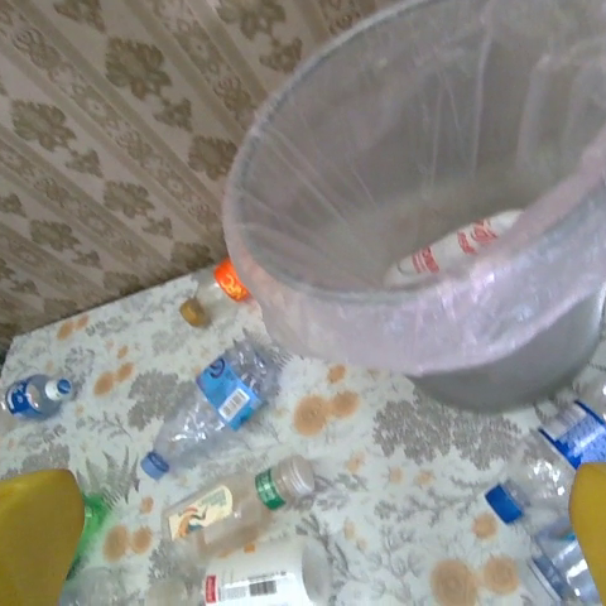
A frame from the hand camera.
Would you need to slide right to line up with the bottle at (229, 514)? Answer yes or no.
No
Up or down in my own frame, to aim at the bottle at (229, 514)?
Down
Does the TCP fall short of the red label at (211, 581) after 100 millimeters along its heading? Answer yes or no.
Yes
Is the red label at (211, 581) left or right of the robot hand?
Left
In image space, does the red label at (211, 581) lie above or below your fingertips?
Below
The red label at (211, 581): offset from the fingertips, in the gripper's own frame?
Left by 99 millimeters, down by 348 millimeters, forward by 228 millimeters
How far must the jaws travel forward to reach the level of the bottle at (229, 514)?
280 millimeters
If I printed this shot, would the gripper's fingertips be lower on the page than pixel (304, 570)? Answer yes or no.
No
